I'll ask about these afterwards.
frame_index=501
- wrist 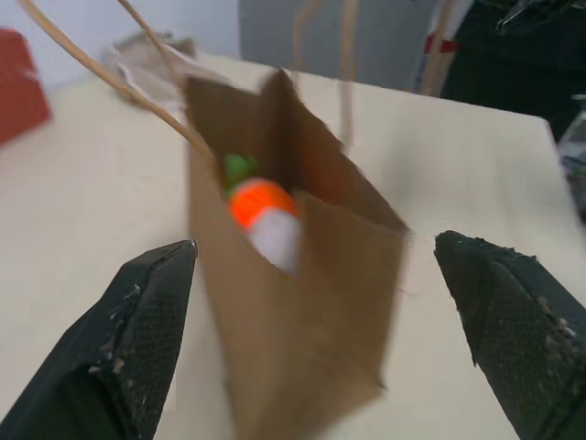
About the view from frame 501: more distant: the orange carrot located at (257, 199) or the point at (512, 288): The orange carrot located at (257, 199).
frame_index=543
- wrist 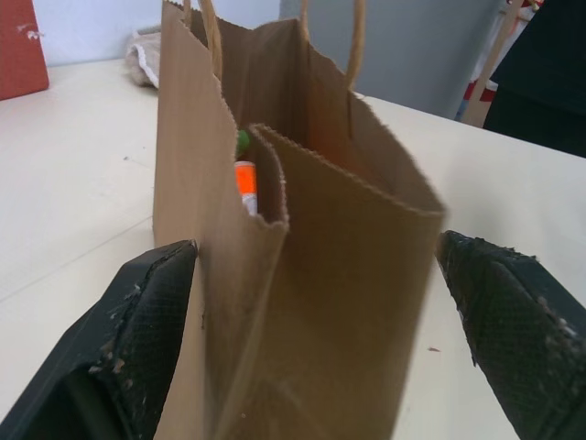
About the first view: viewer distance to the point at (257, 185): 29.0 cm.
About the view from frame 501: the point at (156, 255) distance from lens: 8.3 cm.
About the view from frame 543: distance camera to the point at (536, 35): 83.6 cm.
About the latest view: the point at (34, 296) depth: 21.8 cm.
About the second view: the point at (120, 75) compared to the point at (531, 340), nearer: The point at (531, 340).
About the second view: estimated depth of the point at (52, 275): 23.2 cm.
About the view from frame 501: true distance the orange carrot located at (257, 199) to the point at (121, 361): 22.3 cm.
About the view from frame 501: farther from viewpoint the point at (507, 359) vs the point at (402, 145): The point at (402, 145).
